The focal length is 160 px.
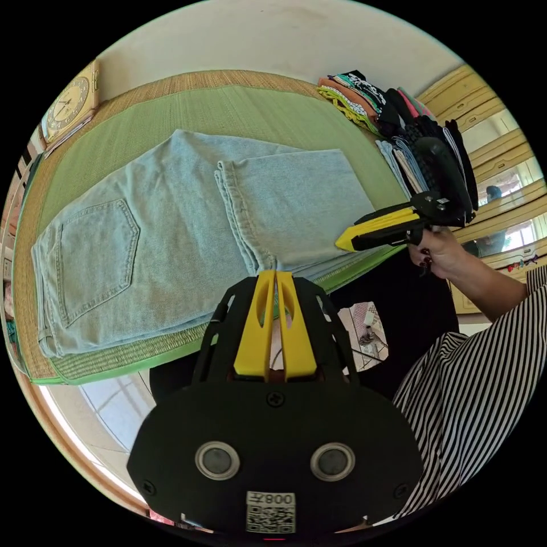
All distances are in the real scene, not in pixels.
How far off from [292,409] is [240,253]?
239 mm

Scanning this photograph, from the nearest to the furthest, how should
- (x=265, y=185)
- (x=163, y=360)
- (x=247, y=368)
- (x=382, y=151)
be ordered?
(x=247, y=368), (x=163, y=360), (x=265, y=185), (x=382, y=151)

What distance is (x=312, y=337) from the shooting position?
7.5cm

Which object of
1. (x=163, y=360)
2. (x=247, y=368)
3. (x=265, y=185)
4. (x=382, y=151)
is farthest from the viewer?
(x=382, y=151)

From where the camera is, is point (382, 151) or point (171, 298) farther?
point (382, 151)

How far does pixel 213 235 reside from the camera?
24.7cm

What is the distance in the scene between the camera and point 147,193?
0.211 meters

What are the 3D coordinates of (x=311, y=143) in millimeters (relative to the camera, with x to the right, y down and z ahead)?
(101, -394, 361)

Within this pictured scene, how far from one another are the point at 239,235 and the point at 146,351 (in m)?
0.247

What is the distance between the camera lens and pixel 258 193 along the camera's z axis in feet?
0.891

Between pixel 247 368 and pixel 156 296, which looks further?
pixel 156 296

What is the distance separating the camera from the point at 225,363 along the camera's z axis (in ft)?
0.207

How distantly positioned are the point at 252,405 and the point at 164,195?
0.329 m

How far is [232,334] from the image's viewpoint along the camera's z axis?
0.075 m

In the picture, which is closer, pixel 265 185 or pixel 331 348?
pixel 331 348

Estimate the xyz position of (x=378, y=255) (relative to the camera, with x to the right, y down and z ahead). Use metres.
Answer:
(0.244, -0.056, 0.337)

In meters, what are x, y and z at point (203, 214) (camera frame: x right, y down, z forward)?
(-0.128, -0.110, 0.244)

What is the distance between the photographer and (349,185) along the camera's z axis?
1.112 ft

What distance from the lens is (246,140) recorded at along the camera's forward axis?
27.8cm

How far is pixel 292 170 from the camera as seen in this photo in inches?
11.68

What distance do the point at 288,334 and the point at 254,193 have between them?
0.271m

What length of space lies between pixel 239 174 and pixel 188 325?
0.280 m

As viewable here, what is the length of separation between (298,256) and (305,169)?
0.697 ft
